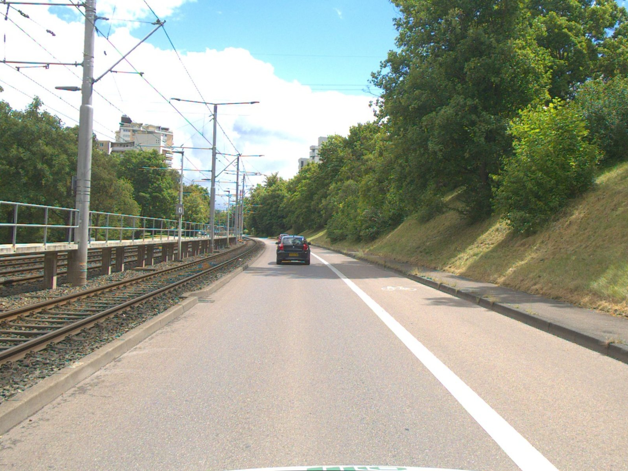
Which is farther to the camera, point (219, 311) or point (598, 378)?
point (219, 311)

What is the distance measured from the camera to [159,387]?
253 inches

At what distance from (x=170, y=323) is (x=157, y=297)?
14.0 ft

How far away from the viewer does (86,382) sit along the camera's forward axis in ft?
21.3

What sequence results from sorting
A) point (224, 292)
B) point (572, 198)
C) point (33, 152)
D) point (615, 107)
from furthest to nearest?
point (33, 152) → point (615, 107) → point (572, 198) → point (224, 292)

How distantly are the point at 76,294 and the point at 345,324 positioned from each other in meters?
7.75

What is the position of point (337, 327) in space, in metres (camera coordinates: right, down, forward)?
(0.40, 1.48, 10.75)

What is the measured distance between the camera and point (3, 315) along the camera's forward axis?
38.5 feet

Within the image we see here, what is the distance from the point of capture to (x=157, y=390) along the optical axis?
6.18 metres

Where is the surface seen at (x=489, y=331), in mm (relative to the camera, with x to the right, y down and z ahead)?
(2850, 1478, 10245)

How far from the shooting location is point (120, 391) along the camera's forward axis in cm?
614

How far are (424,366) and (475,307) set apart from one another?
6.43m

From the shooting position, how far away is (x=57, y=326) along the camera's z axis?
423 inches

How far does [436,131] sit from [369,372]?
21192mm

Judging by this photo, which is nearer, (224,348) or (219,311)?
(224,348)

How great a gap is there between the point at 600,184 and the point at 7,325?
1806cm

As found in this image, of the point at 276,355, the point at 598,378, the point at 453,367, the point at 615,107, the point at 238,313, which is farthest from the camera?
the point at 615,107

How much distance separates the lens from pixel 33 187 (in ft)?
146

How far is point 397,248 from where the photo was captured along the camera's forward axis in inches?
1538

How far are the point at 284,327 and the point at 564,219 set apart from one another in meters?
12.6

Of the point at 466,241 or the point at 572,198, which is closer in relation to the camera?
the point at 572,198

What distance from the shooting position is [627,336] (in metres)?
8.71

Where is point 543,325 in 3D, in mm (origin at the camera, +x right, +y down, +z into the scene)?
(3879, 1450, 10645)
